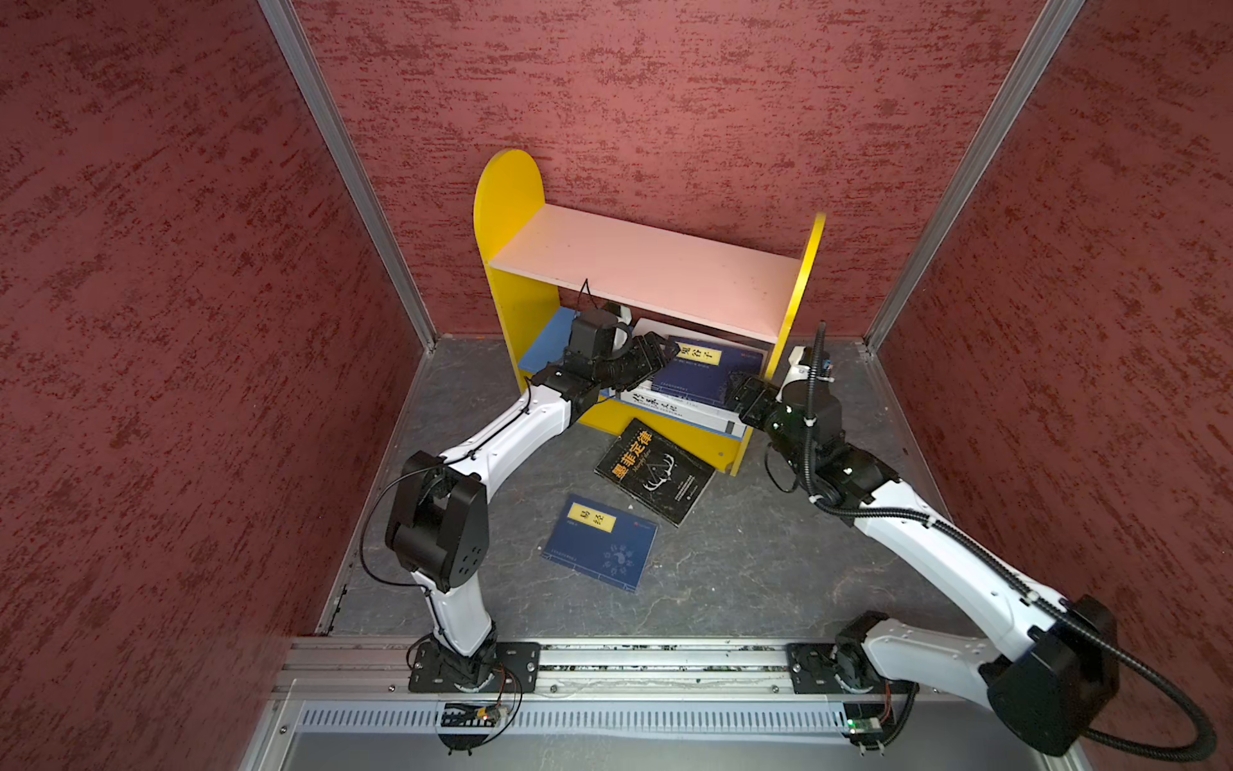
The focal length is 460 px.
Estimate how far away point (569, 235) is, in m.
0.849
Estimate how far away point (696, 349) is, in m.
0.903
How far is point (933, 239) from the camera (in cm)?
103.8
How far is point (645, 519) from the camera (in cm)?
91.8
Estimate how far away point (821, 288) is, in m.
1.169
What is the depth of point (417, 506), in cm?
48.4
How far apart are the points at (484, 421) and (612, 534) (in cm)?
40.8
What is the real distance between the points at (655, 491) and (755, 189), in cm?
65.3
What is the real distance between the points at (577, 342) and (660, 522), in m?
0.440
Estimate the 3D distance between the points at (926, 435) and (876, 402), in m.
0.127
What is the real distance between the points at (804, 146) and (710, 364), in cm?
45.7
